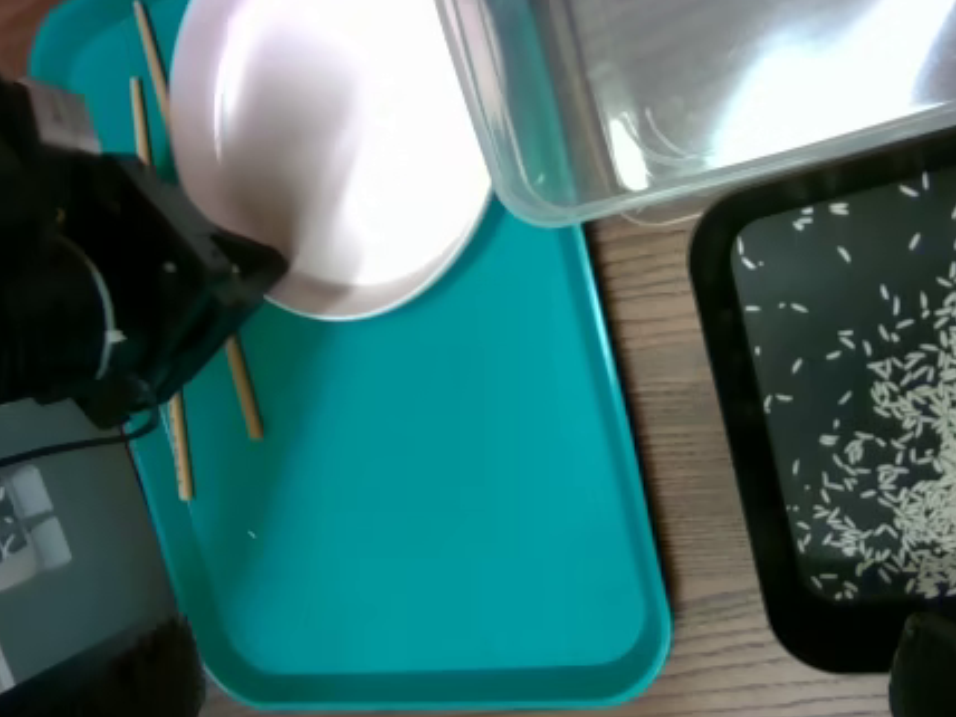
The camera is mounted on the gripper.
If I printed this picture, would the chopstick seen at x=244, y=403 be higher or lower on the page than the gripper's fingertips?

higher

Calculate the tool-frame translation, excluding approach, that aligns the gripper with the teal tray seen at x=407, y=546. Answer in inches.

left 2.9 / down 6.5

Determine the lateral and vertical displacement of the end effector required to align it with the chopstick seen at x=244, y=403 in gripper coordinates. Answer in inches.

left 6.6 / down 4.1

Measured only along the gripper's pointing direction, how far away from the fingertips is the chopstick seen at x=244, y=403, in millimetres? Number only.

289

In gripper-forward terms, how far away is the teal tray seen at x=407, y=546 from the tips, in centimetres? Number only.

24.2

